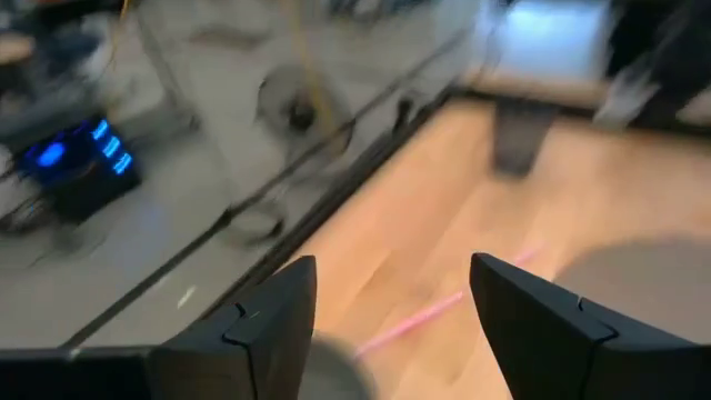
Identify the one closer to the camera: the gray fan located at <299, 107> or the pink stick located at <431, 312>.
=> pink stick
